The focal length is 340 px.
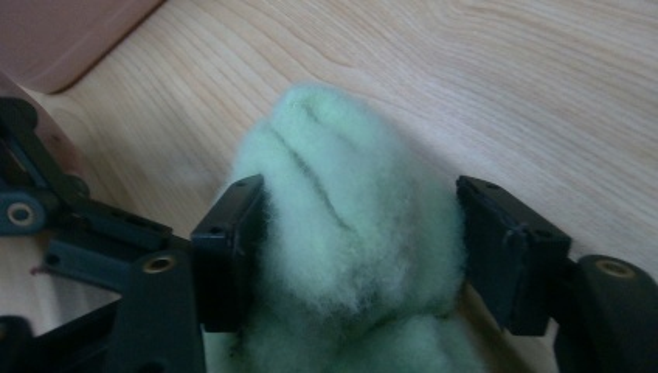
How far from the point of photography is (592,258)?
64 mm

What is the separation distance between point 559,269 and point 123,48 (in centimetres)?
24.2

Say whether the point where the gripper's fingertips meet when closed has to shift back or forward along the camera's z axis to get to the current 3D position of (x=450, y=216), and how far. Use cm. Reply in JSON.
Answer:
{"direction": "back", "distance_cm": 2.4}

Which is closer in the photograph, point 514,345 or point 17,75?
point 514,345

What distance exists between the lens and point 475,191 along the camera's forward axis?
85 millimetres

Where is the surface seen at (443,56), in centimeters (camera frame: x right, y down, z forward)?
(4.5, -5.0, 13.1)

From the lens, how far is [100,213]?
2.99 inches

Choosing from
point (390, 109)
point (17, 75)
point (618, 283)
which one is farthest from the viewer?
point (17, 75)

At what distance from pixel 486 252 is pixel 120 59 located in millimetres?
224

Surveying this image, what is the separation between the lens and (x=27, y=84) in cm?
19.7

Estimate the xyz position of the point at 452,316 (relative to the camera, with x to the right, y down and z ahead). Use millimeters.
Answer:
(31, 32, 84)

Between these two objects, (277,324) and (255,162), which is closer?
(277,324)

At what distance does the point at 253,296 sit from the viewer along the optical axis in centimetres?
7.9

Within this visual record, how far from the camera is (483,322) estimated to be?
3.29 inches

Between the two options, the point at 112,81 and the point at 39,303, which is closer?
the point at 39,303

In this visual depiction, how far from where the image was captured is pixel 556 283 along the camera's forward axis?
0.065 meters

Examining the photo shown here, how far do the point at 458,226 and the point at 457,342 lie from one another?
2.8 cm

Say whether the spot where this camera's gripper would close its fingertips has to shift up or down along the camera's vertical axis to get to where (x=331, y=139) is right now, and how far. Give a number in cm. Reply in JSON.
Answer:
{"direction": "up", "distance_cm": 1.9}

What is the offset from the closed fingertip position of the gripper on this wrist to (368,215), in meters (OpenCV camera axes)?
(0.000, 0.000, -0.035)

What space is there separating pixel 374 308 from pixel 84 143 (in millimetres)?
189

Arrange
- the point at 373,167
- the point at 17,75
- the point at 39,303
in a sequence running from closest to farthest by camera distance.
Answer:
the point at 373,167
the point at 39,303
the point at 17,75

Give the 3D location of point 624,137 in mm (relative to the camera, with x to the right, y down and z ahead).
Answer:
(89, -15, 101)

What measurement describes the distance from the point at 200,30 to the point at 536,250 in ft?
0.631

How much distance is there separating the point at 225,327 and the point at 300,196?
0.111 ft

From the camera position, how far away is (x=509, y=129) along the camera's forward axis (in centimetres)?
11.3

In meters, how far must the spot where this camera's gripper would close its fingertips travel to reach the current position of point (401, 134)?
0.034

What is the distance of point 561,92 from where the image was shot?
0.111 meters
